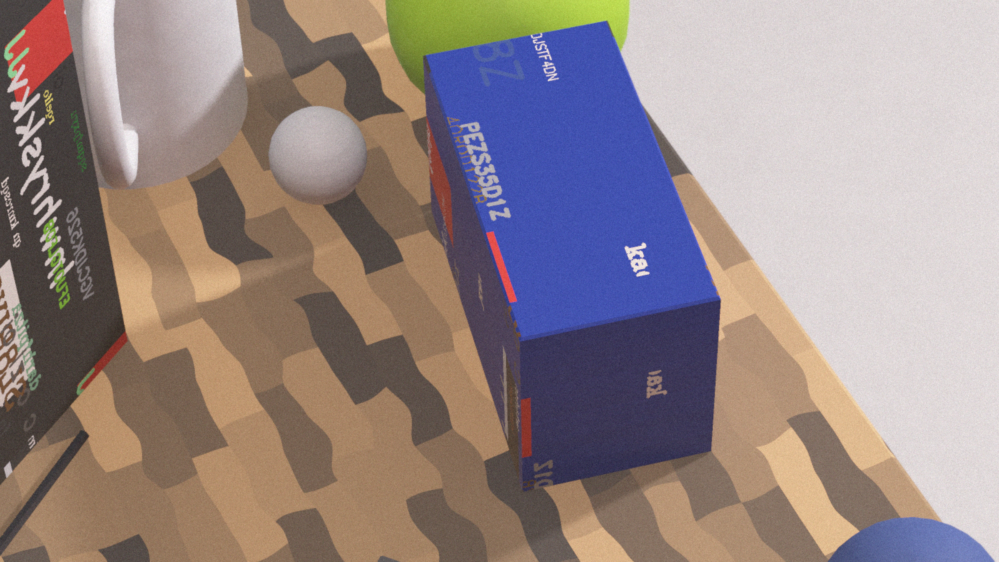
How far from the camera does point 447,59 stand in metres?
0.86

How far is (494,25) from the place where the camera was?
0.89 meters

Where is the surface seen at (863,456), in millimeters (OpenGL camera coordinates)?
(112, -54, -851)

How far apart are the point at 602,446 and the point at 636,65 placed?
4.557 ft

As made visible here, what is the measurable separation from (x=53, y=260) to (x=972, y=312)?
4.262 ft

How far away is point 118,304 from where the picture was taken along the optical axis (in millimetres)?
871

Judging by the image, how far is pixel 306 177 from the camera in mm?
903

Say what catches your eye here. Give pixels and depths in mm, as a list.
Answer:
- box (571, 255): 809 mm

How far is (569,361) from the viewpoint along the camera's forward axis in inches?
31.57

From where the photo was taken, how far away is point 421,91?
934 millimetres

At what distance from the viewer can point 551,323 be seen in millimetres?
792

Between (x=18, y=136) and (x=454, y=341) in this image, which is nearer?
(x=18, y=136)

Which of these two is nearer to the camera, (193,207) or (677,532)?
(677,532)

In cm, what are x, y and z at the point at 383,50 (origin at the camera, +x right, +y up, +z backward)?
(-4.1, 8.1, -97.2)

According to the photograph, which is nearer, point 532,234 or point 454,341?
point 532,234

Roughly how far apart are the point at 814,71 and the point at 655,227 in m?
1.41

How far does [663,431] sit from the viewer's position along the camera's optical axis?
0.84 metres

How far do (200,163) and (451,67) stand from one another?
116 millimetres
